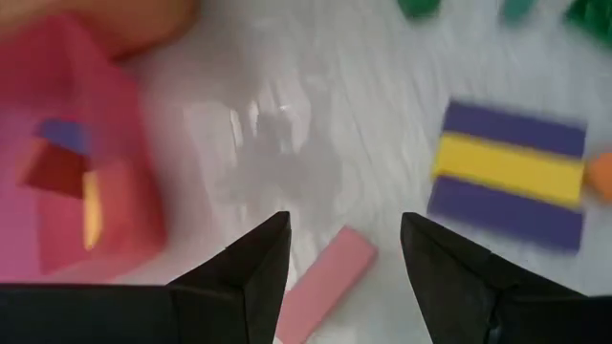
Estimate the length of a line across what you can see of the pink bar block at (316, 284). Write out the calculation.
Physical span ≈ 2.4 cm
Endpoints: (304, 274), (337, 302)
Apparent span = √((337 − 304)² + (302 − 274)²) = 43 px
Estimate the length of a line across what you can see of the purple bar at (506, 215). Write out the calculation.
Physical span ≈ 2.1 cm
Endpoints: (502, 232), (512, 195)
Apparent span = √((512 − 502)² + (232 − 195)²) = 38 px
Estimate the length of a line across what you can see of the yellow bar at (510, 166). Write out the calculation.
Physical span ≈ 2.8 cm
Endpoints: (505, 191), (515, 145)
Apparent span = √((515 − 505)² + (191 − 145)²) = 47 px
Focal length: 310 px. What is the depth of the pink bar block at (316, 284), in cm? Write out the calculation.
Depth = focal length × physical span ÷ apparent span = 310 × 2.4 ÷ 43 = 17.3 cm
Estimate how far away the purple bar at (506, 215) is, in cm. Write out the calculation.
Depth = focal length × physical span ÷ apparent span = 310 × 2.1 ÷ 38 = 17.1 cm
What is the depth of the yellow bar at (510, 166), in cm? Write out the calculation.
Depth = focal length × physical span ÷ apparent span = 310 × 2.8 ÷ 47 = 18.5 cm
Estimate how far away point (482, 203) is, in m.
0.173
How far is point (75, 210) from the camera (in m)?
0.242
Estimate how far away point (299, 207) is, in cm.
20.9
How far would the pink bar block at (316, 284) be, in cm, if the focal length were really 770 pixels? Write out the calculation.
Depth = focal length × physical span ÷ apparent span = 770 × 2.4 ÷ 43 = 43.0 cm
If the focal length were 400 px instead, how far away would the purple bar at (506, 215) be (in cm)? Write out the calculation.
Depth = focal length × physical span ÷ apparent span = 400 × 2.1 ÷ 38 = 22.1 cm
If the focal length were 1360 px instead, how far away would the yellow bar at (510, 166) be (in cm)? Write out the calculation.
Depth = focal length × physical span ÷ apparent span = 1360 × 2.8 ÷ 47 = 81.0 cm
